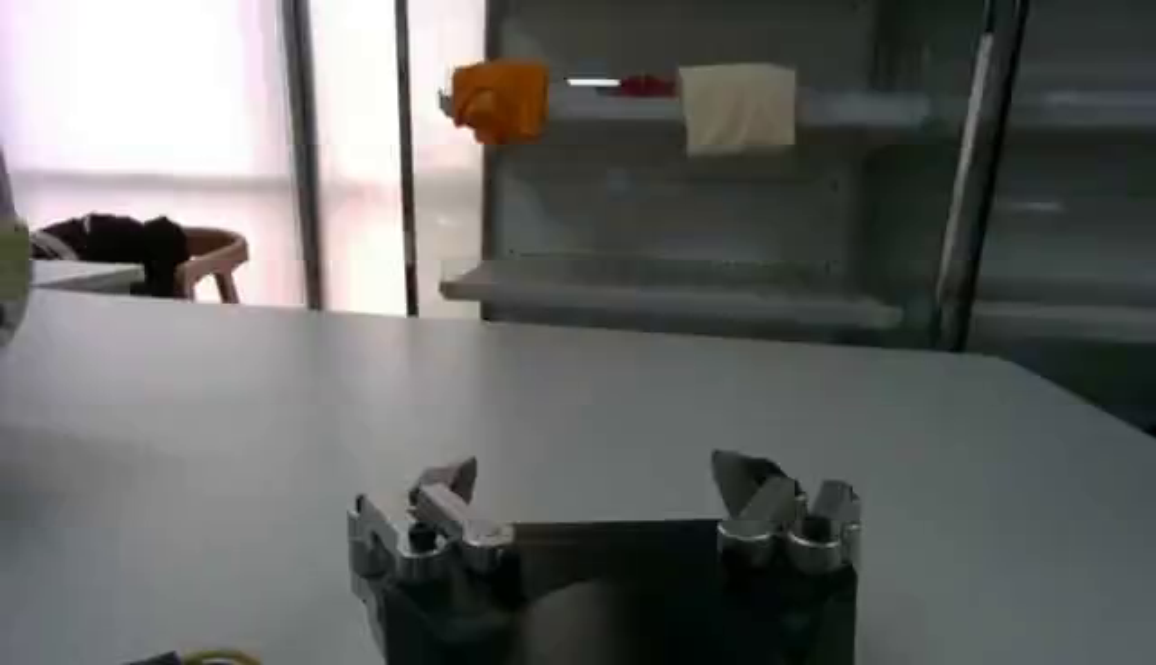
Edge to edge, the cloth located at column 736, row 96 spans 193mm.
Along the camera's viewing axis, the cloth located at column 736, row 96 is 1065mm out.
